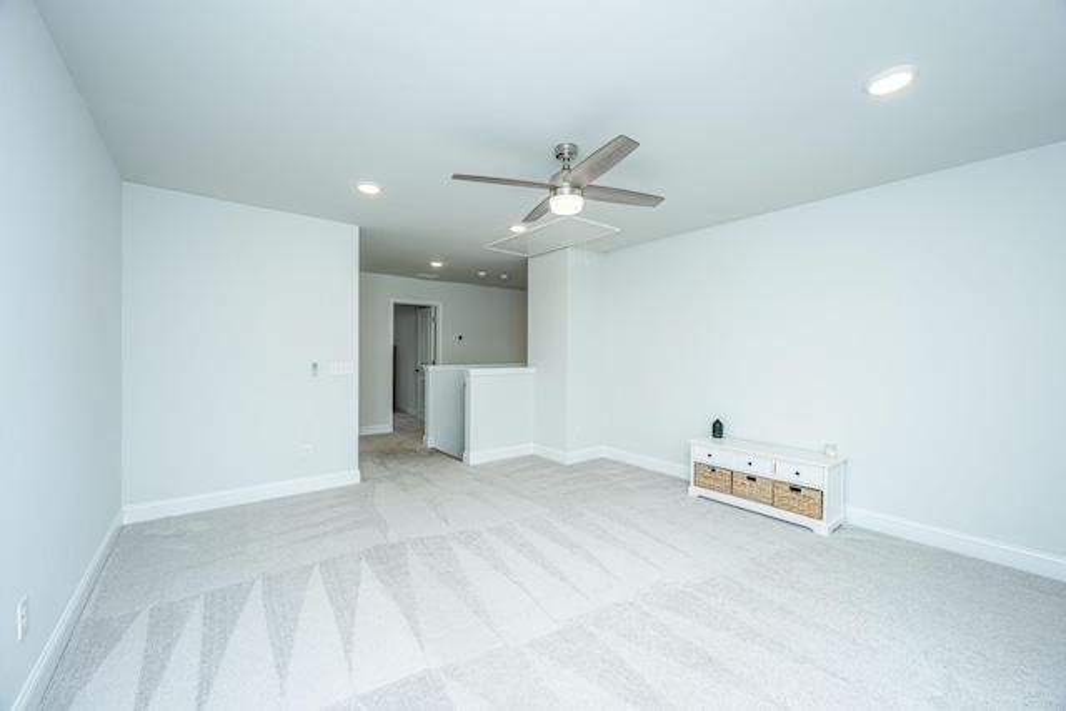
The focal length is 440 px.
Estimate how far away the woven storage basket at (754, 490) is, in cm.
362.3
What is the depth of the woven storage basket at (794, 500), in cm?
335.2
